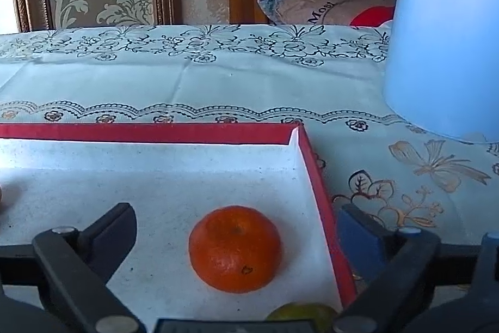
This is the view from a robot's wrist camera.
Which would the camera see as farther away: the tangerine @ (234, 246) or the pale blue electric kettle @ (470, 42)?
The pale blue electric kettle.
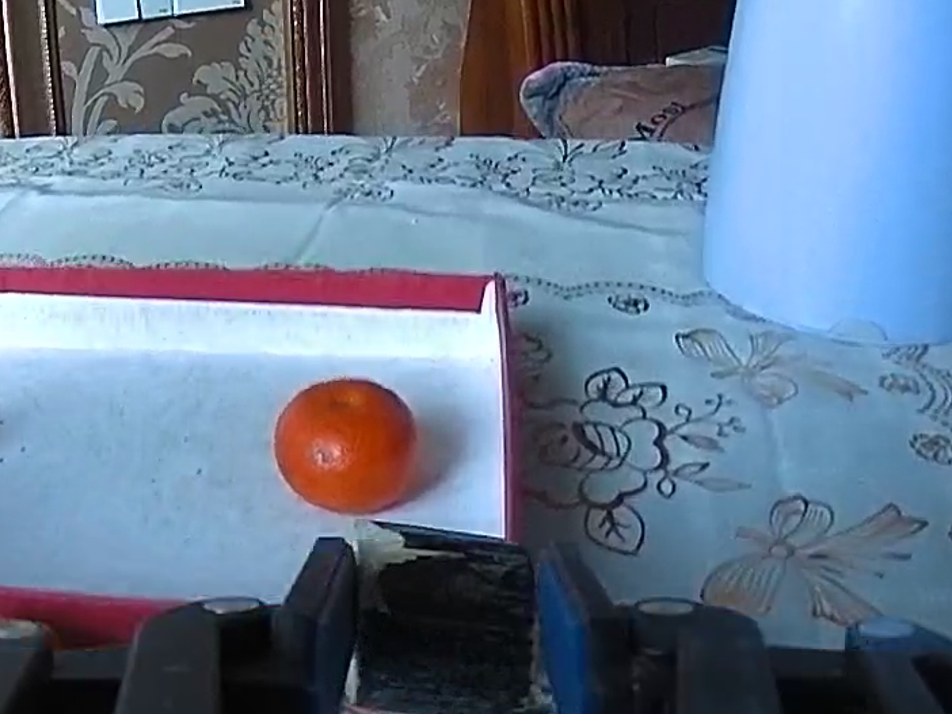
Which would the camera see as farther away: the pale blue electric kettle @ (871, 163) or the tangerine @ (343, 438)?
The pale blue electric kettle.
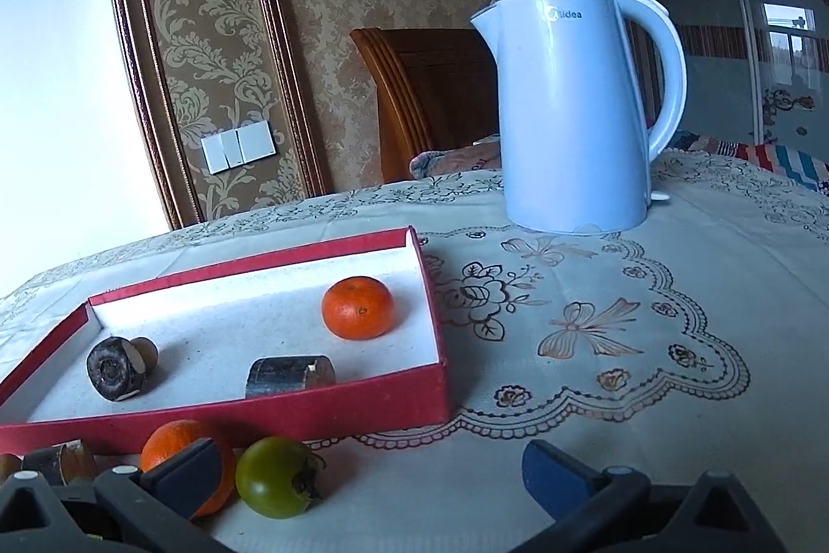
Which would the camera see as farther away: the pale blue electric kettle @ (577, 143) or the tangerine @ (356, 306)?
The pale blue electric kettle.
